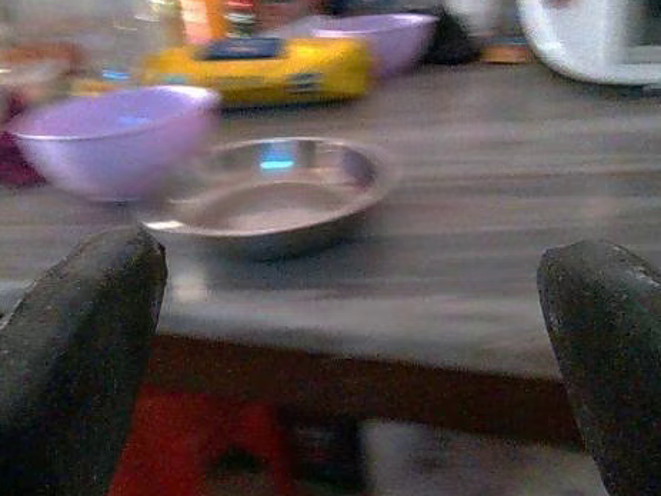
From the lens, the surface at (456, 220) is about 35 cm away.
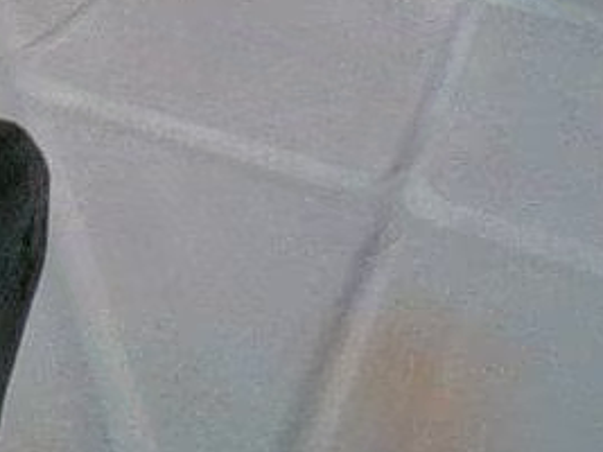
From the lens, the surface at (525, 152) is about 21 cm away.
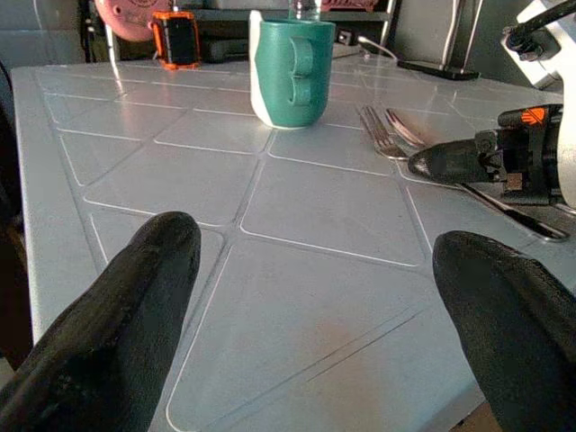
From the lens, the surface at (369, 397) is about 12 cm away.
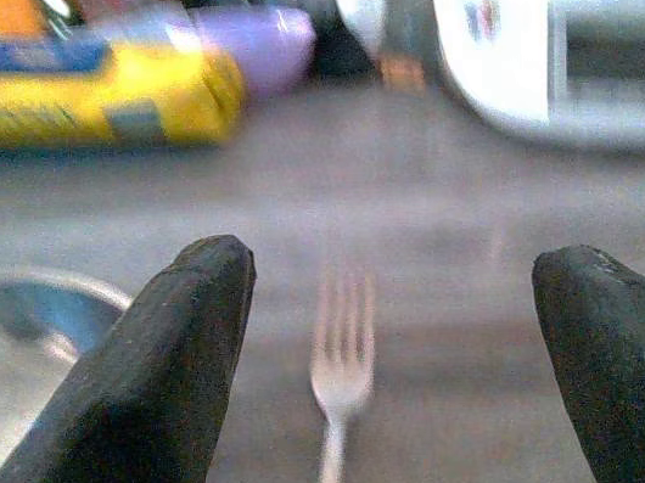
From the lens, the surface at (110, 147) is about 37 cm away.
